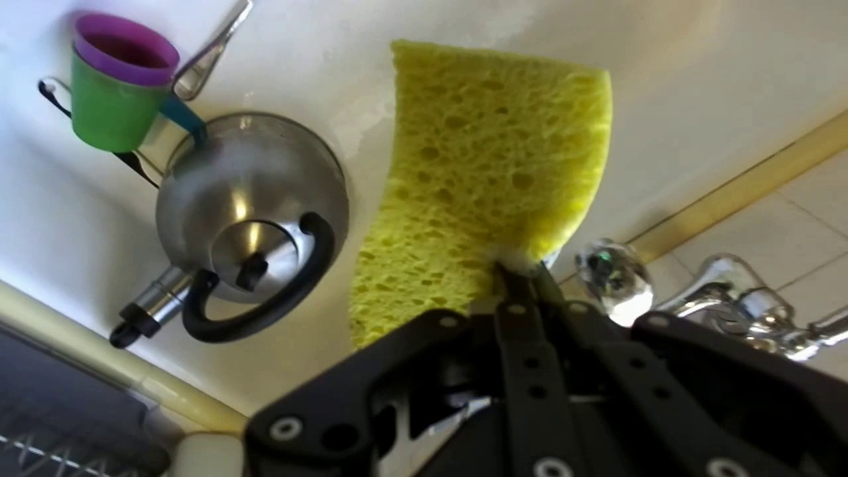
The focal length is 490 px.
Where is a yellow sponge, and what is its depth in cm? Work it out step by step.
Pixel: (505, 114)
Edges: (465, 304), (507, 53)
Size in the image = √((507 - 465)² + (304 - 53)²) = 254 px
Actual size ≈ 7.7 cm
Depth = focal length · actual size / size in the image = 490 · 7.7 / 254 = 14.9 cm
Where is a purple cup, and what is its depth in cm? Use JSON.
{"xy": [110, 42], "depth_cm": 43.1}
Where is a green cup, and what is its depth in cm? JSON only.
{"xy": [116, 105], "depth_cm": 41.2}
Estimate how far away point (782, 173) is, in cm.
46.5
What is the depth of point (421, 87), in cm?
13.7
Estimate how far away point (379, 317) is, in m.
0.160
